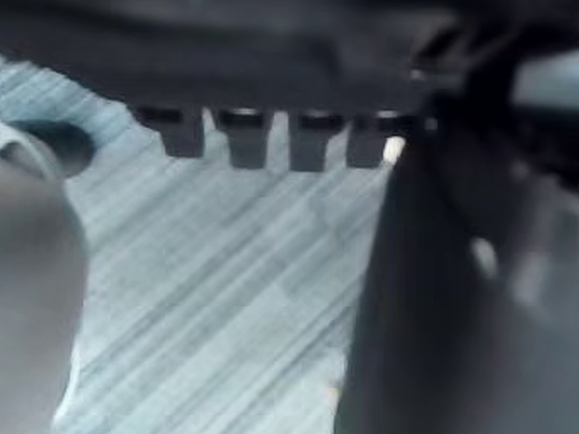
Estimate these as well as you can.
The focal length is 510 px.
Guess how far point [215, 305] is from the lens. Reply in plain English. -> Roughly 585 millimetres.
Is point [409, 138] in excess of 100 millimetres from the lens? Reply YES or NO. -> NO
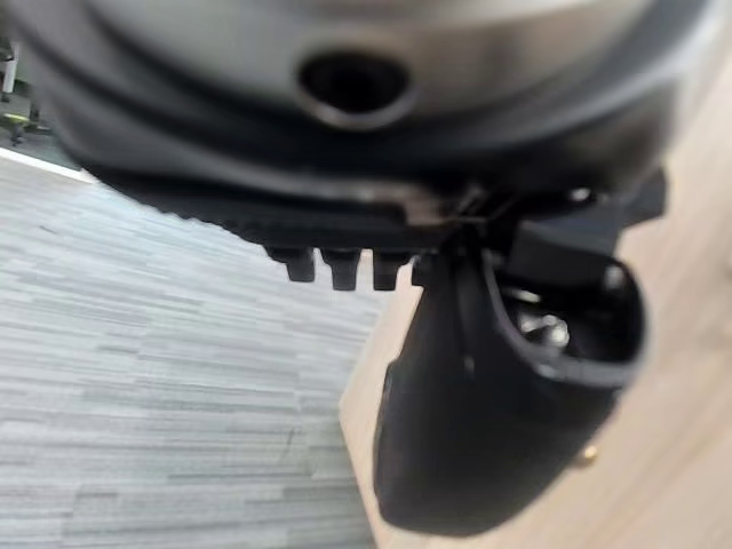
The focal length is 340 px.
Guess how far point [341, 135] is from the lens. Reply in plain English. -> Roughly 61 millimetres.
Is point [359, 512] in excess of 1000 millimetres from the lens? Reply YES or NO. -> NO
